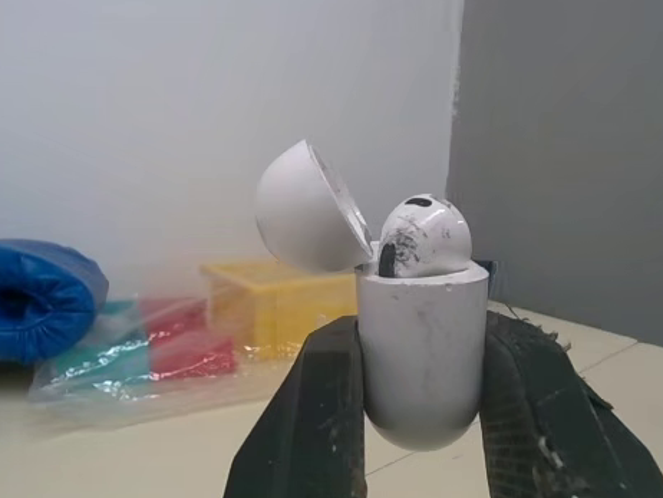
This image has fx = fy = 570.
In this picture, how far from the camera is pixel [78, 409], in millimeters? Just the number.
444
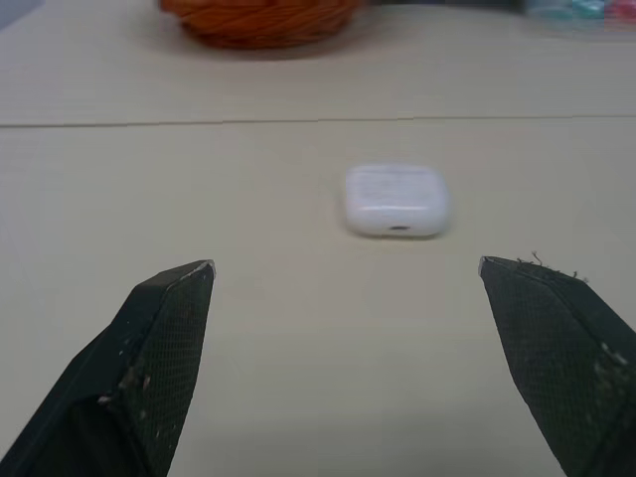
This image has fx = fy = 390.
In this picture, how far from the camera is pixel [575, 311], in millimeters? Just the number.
67
